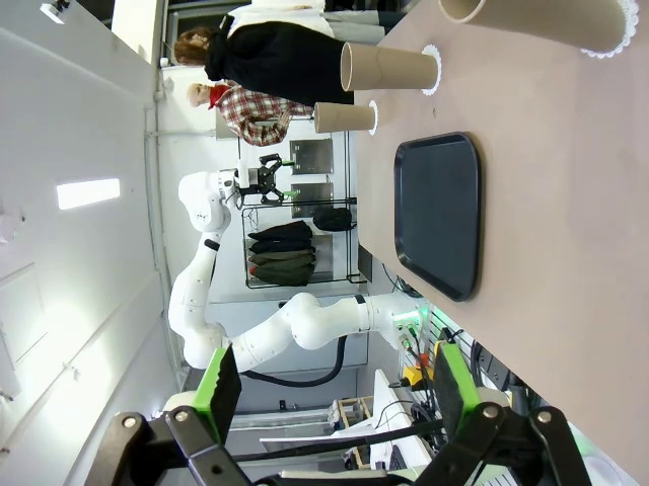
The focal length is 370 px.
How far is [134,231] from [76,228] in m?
1.072

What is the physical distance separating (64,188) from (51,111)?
586 mm

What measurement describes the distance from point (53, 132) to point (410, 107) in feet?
8.318

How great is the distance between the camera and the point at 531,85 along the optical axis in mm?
358

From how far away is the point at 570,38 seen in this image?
0.213m

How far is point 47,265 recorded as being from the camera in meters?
2.030

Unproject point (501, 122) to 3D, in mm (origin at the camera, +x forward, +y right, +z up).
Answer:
(429, 249, 176)

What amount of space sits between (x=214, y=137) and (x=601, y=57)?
173.93 inches

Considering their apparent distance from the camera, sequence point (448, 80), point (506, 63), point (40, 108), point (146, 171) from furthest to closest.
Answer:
point (146, 171), point (40, 108), point (448, 80), point (506, 63)

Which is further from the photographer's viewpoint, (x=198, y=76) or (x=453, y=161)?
(x=198, y=76)

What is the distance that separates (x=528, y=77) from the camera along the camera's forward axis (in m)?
0.358

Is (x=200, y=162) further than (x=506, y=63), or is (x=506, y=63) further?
(x=200, y=162)

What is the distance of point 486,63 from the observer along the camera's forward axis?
43.3 cm

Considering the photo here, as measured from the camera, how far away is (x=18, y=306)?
1.688m

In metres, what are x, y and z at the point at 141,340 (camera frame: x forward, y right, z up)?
(3.486, -1.794, -0.901)

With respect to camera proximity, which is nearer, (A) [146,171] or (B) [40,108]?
(B) [40,108]

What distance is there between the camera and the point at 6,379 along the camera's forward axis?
1446 mm

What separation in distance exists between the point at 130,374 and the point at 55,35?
3031 millimetres

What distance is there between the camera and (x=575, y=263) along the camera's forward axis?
332 mm

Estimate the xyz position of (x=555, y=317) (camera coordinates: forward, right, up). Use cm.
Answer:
(37.1, 28.6, -7.6)

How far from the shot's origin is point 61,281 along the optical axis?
219.9 centimetres

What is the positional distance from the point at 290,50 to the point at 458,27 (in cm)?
137.0

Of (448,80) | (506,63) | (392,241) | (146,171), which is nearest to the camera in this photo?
(506,63)
